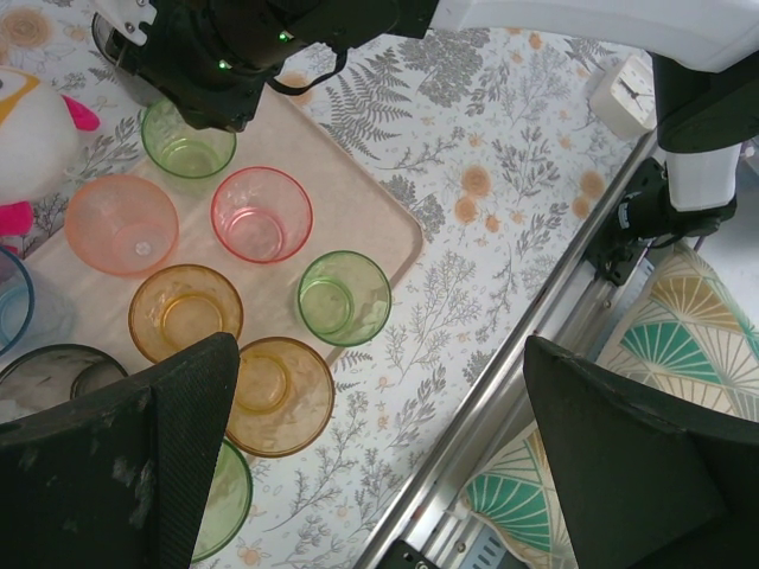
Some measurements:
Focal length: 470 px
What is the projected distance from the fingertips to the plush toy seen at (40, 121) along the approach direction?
248 mm
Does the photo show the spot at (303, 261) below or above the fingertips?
Above
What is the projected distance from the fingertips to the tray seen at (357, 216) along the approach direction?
304 mm
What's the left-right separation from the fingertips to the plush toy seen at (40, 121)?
Left 268 mm
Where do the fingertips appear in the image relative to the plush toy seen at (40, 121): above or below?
Below
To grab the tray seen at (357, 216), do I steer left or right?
Left
